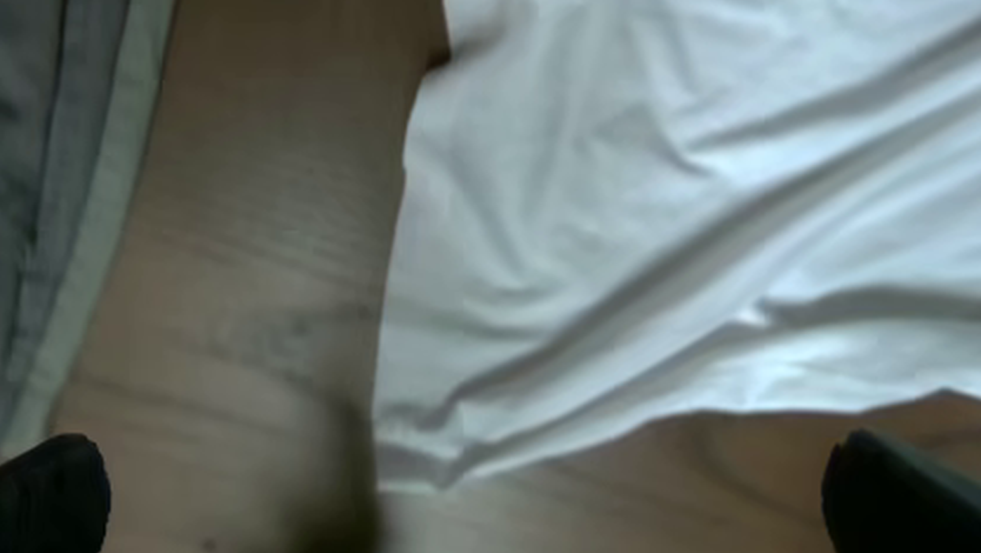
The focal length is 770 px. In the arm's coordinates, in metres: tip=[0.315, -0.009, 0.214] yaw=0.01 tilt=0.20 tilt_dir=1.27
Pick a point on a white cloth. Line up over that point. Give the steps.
White cloth: pixel (810, 140)
Where the gripper would land: (433, 143)
Offset right in the image: about 0.156 m
Offset up in the image: about 0.002 m
Image right, in the arm's axes = (cos(yaw), sin(yaw)) = (cos(0.01), sin(0.01)) = (1.000, 0.010)
Image up, in the arm's axes = (-sin(yaw), cos(yaw)) = (-0.010, 1.000)
Move = offset right * image right + offset up * image up = 0.156 * (1.000, 0.010) + 0.002 * (-0.010, 1.000) = (0.156, 0.004) m
New position = tip + move = (0.315, -0.009) + (0.156, 0.004) = (0.471, -0.005) m
Length of the move = sqrt(0.156^2 + 0.004^2) = 0.156 m
Lined up before the move (within 0.02 m)? 0.156 >= 0.02, so no
